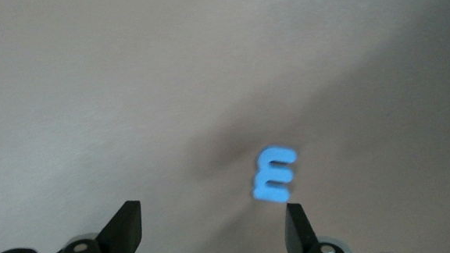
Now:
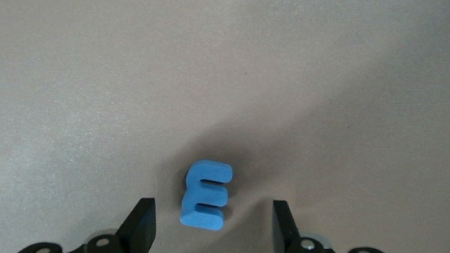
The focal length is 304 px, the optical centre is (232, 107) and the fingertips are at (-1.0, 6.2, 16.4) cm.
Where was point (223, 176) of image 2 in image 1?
[288, 158]
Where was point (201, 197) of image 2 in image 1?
[270, 175]
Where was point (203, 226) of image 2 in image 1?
[272, 199]
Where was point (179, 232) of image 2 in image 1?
[249, 206]
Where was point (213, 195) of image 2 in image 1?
[280, 173]
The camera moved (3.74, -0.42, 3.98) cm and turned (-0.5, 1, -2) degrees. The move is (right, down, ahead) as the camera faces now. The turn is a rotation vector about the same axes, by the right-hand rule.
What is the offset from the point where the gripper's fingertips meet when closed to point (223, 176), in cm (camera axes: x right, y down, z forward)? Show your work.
Match in image 1: (288, 158)
Lens distortion: small
Corrected for the turn = (288, 158) rotated by (0.5, -1, 2) degrees = (281, 157)
Parallax in x = 281 - 223 = 58 px
Pixels from centre = 281 - 232 = 49 px
Depth = (focal length · move right - pixels from centre · move ahead) / parallax = (304 · 3.74 - 49 · 3.98) / 58 = (1136.96 - 195.02) / 58 = 941.94 / 58 = 16.2 cm
Right of the camera = (x - centre x) · depth / focal length = (223 - 232) · 16.2 / 304 = -0.5 cm
Down from the camera = (y - centre y) · depth / focal length = (176 - 107) · 16.2 / 304 = 3.7 cm
From the fingertips = (right, down, depth) - fingertips = (-0.5, 3.7, 16.2) - (-1.0, 6.2, 16.4) = (0.5, -2.5, -0.2) cm
Between the fingers? no
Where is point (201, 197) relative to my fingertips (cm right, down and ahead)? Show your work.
Match in image 1: (270, 175)
Lens distortion: small
Corrected for the turn = (270, 175) rotated by (0.5, -1, 2) degrees = (262, 173)
Parallax in x = 262 - 201 = 61 px
Pixels from centre = 262 - 232 = 30 px
Depth = (focal length · move right - pixels from centre · move ahead) / parallax = (304 · 3.74 - 30 · 3.98) / 61 = (1136.96 - 119.4) / 61 = 1017.56 / 61 = 16.7 cm
Right of the camera = (x - centre x) · depth / focal length = (201 - 232) · 16.7 / 304 = -1.7 cm
Down from the camera = (y - centre y) · depth / focal length = (197 - 107) · 16.7 / 304 = 4.9 cm
From the fingertips = (right, down, depth) - fingertips = (-1.7, 4.9, 16.7) - (-1.0, 6.2, 16.4) = (-0.7, -1.3, 0.3) cm
Between the fingers? maybe
